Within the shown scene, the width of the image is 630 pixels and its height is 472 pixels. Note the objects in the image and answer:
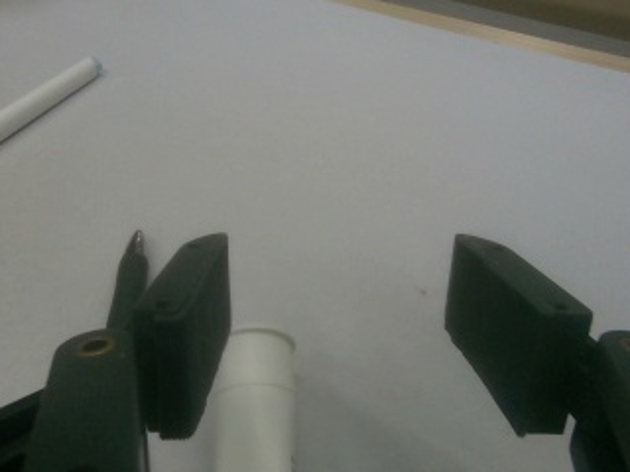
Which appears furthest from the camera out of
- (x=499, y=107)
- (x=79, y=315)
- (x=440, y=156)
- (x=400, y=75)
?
(x=400, y=75)

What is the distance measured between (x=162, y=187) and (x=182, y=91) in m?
0.09

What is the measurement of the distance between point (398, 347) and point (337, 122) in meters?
0.14

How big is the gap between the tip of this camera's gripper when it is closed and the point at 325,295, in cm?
5.6

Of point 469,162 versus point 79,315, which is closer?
point 79,315

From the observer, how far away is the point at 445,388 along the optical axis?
14.3 centimetres

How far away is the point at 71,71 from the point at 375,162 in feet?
0.66

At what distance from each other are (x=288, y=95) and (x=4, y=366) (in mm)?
207

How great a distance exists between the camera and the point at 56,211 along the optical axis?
0.19 m

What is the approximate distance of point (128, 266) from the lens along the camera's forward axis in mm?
161

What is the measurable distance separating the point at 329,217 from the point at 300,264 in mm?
31

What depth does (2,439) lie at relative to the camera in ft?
0.19

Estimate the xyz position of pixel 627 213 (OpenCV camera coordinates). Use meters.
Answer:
(0.147, -0.011, 0.206)

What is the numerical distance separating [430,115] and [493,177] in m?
0.06

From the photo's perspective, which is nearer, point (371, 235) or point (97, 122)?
point (371, 235)

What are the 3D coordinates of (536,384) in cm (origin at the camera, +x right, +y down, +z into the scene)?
(3.7, 2.5, 7.3)

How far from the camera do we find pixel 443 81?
0.29 m

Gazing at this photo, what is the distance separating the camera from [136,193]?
0.663ft

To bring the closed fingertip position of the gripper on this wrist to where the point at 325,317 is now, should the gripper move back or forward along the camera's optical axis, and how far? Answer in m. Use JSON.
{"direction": "forward", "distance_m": 0.047}

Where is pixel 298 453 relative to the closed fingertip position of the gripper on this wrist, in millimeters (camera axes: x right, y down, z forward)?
(-10, 56, 14)

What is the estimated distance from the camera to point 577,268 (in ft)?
0.59

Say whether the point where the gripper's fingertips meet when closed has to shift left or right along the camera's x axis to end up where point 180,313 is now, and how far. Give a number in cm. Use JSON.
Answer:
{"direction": "left", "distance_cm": 2.6}

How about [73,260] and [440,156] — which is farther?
[440,156]

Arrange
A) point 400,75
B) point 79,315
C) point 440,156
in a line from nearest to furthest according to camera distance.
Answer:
point 79,315 < point 440,156 < point 400,75

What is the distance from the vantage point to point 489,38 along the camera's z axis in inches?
13.19

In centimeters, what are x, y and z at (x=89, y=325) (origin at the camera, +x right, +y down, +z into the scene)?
(-8.2, 3.3, 15.1)

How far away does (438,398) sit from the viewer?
0.14 m
